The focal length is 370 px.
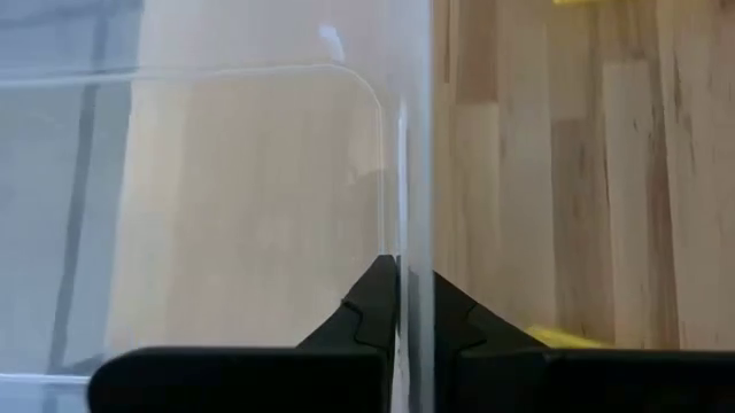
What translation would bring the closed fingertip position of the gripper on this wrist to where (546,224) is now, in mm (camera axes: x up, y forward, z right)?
(7, 213, 143)

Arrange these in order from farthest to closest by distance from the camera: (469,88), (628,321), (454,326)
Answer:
(469,88) → (628,321) → (454,326)

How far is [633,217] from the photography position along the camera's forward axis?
30.6 centimetres

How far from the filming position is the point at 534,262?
321mm

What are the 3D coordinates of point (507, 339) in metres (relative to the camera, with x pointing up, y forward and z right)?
(-0.021, 0.061, 0.022)

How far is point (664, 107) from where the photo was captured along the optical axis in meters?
0.31

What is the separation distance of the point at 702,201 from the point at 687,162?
0.110ft

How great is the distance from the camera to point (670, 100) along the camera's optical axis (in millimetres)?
310

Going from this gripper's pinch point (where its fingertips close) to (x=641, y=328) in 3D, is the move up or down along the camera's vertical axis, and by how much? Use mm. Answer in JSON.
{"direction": "down", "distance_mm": 76}

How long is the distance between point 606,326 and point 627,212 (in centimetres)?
9.6

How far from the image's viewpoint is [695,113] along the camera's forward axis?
11.97 inches

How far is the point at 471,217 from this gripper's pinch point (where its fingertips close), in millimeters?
244

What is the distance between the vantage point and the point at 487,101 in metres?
0.35

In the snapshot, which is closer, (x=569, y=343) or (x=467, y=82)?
(x=569, y=343)

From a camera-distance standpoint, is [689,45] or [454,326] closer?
[454,326]

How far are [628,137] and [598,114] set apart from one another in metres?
0.03

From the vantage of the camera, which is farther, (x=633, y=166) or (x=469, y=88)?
(x=469, y=88)

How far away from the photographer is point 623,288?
30.2 centimetres

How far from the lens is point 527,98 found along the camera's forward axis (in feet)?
1.11

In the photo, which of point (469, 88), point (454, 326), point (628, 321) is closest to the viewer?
point (454, 326)

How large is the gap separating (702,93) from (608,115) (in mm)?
71

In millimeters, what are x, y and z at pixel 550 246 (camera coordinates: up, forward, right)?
(-31, 320, 156)

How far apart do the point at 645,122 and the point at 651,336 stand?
0.581ft

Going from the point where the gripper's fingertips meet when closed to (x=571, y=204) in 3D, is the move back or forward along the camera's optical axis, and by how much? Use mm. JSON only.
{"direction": "forward", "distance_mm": 210}

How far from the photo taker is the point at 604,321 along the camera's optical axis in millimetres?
302

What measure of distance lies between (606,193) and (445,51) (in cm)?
19.8

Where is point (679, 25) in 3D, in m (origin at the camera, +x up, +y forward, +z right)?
(0.158, 0.315, 0.265)
